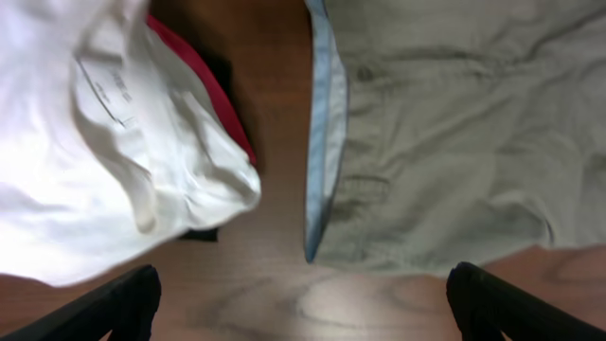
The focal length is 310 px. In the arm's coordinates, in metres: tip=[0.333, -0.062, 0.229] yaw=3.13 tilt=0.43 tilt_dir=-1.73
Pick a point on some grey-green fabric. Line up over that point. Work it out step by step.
Grey-green fabric: at (472, 183)
Going straight down, the gripper lands at: (288, 194)
Error right in the picture ≈ 0.206 m
Error up in the picture ≈ 0.014 m
Picture right, in the arm's axes = (cos(yaw), sin(yaw)) = (cos(3.13), sin(3.13)) = (-1.000, 0.012)
Picture up, in the arm's axes = (-sin(yaw), cos(yaw)) = (-0.012, -1.000)
Move = error right * picture right + error up * picture up = 0.206 * (-1.000, 0.012) + 0.014 * (-0.012, -1.000) = (-0.206, -0.012) m
Target = tip + move = (0.333, -0.062) + (-0.206, -0.012) = (0.127, -0.074) m
Length of the move = sqrt((-0.206)^2 + (-0.012)^2) = 0.206 m
Lined up before the move (within 0.02 m)? 0.206 >= 0.02, so no
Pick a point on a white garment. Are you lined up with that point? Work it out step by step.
White garment: at (127, 170)
Going straight down, the gripper lands at: (288, 194)
Error right in the picture ≈ -0.109 m
Error up in the picture ≈ 0.030 m
Picture right, in the arm's axes = (cos(yaw), sin(yaw)) = (cos(3.13), sin(3.13)) = (-1.000, 0.012)
Picture up, in the arm's axes = (-sin(yaw), cos(yaw)) = (-0.012, -1.000)
Move = error right * picture right + error up * picture up = -0.109 * (-1.000, 0.012) + 0.030 * (-0.012, -1.000) = (0.109, -0.031) m
Target = tip + move = (0.333, -0.062) + (0.109, -0.031) = (0.442, -0.093) m
Length of the move = sqrt(0.109^2 + (-0.031)^2) = 0.113 m
Lined up (within 0.02 m)? 0.113 >= 0.02, so no
